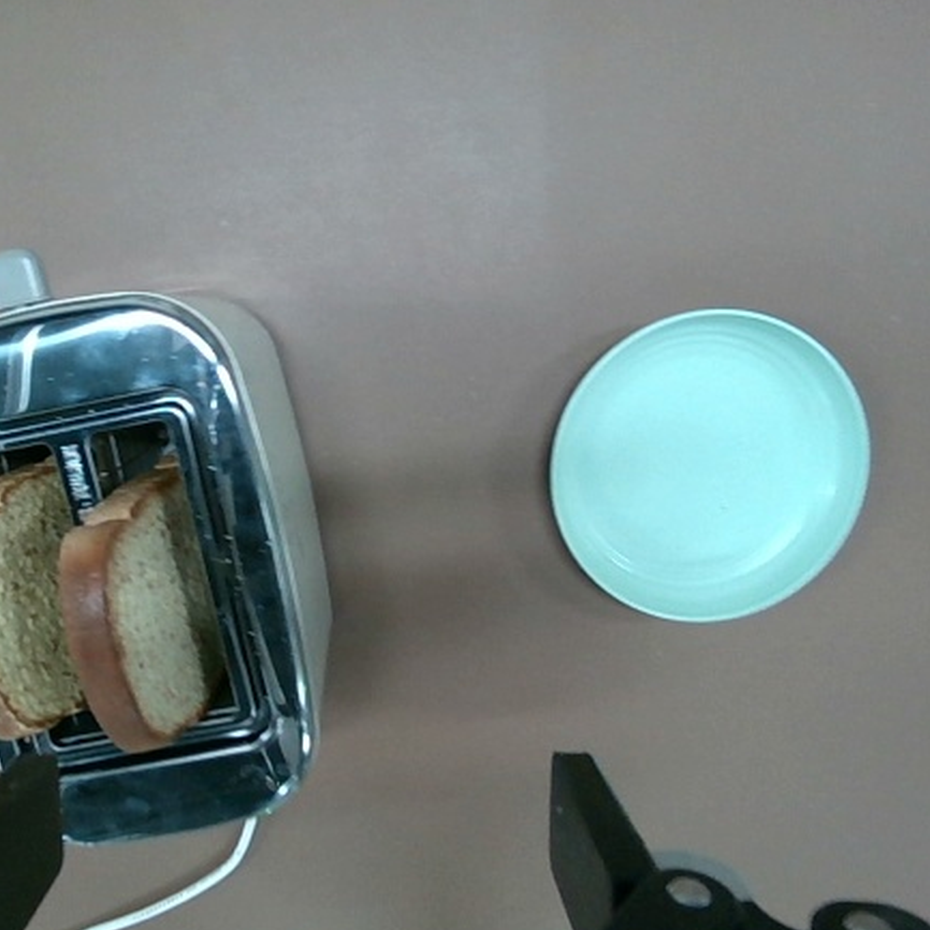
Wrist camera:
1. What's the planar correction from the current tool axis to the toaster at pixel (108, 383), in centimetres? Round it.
Go 9 centimetres to the left and 8 centimetres up.
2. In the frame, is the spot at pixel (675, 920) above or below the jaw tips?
The spot at pixel (675, 920) appears below the jaw tips in the frame.
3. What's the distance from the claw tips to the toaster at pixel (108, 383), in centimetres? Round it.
22 centimetres, roughly.
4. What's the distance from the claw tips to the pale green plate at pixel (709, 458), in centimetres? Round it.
44 centimetres, roughly.
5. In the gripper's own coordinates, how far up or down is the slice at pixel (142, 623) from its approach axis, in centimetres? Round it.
For the arm to point straight at the slice at pixel (142, 623), its up/down shift in the gripper frame is 2 centimetres down.
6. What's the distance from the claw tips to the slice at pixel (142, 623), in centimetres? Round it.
19 centimetres, roughly.
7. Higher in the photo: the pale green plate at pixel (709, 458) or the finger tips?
In the photo, the pale green plate at pixel (709, 458) appears higher than the finger tips.
